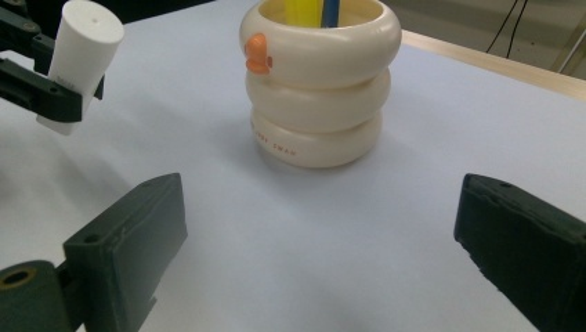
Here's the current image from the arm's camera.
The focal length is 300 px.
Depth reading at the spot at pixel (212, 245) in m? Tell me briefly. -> 0.176 m, roughly.
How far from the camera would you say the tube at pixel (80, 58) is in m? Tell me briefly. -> 0.156 m, roughly.
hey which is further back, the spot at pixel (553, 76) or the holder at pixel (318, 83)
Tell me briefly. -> The more distant is the spot at pixel (553, 76).
